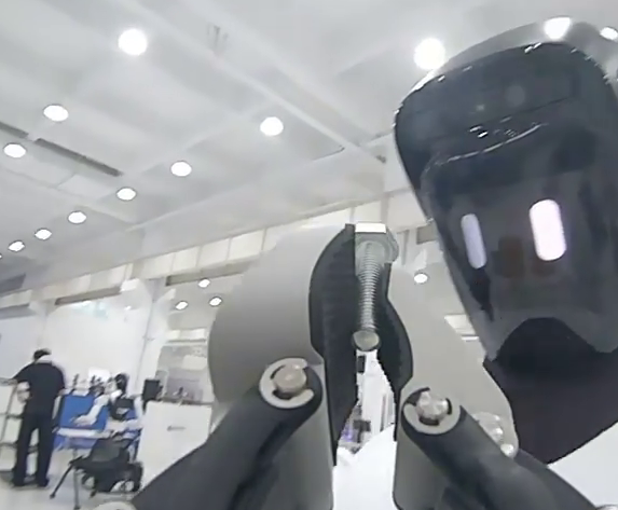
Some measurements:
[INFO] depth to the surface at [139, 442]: 20 feet
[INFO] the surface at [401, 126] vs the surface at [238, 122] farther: The surface at [238, 122]
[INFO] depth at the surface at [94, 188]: 20 feet
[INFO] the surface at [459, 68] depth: 1 foot
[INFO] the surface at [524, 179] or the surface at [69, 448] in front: The surface at [524, 179]
